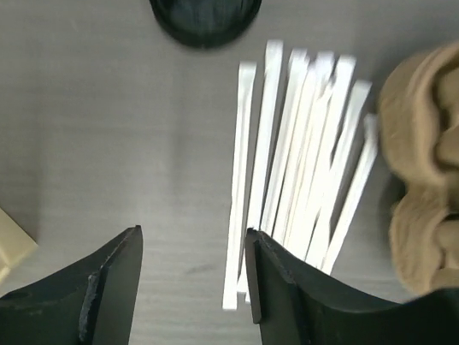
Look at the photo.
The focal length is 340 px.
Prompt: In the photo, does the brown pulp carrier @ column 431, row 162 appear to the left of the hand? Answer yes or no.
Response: no

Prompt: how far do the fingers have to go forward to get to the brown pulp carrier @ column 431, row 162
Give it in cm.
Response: around 9.2 cm

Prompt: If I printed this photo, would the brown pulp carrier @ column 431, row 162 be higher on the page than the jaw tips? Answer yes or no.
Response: yes

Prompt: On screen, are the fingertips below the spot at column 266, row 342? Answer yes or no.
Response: no

